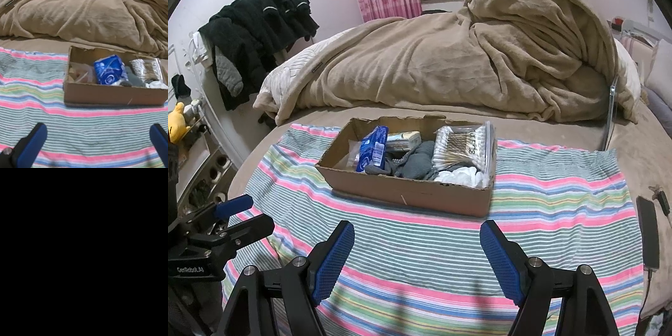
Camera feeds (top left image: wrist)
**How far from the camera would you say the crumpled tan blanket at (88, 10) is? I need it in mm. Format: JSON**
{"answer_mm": 422}

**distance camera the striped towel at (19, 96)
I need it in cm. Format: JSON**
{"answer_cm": 24.8}

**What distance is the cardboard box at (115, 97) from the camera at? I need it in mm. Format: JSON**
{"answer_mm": 262}

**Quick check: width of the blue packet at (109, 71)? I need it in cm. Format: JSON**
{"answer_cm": 5.9}

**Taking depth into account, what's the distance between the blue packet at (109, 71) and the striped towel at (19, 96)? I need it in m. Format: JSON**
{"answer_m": 0.207}

